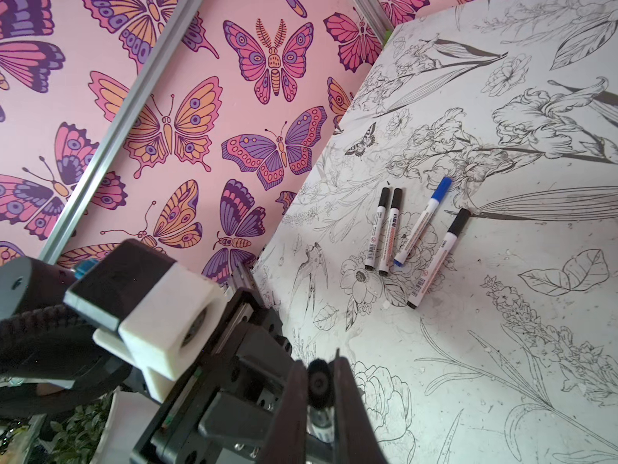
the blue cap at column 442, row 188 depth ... 36.3 cm
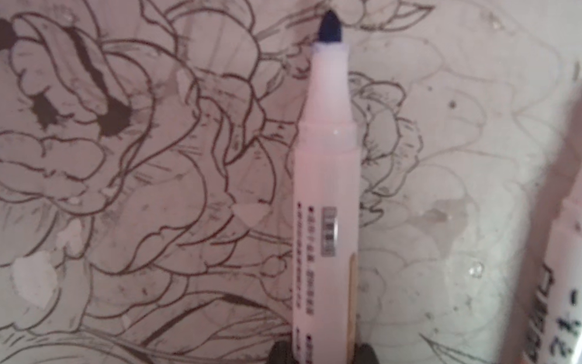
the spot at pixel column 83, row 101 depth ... 8.9 cm
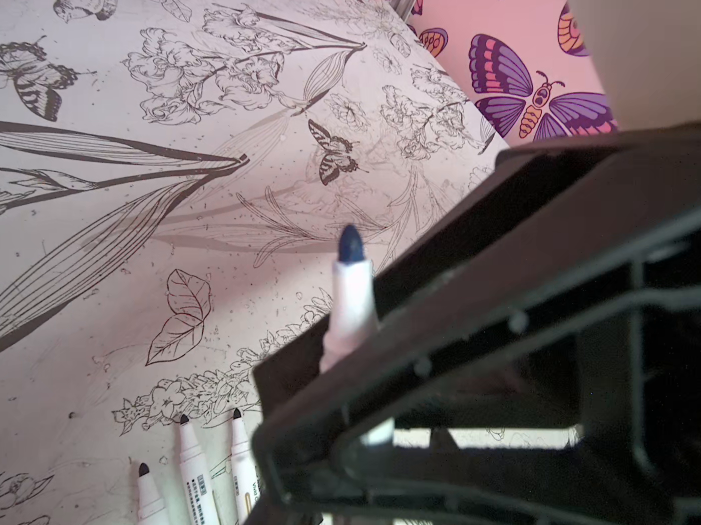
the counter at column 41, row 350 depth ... 21.1 cm
